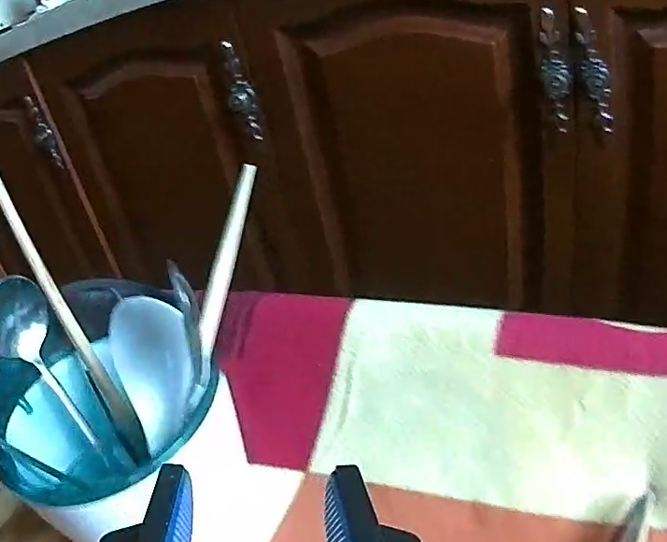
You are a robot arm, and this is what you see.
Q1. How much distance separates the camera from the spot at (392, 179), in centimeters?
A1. The camera is 75.1 cm from the spot at (392, 179).

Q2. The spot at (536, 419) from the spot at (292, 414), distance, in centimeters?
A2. approx 14.9 cm

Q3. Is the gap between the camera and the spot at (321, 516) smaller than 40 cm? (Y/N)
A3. Y.

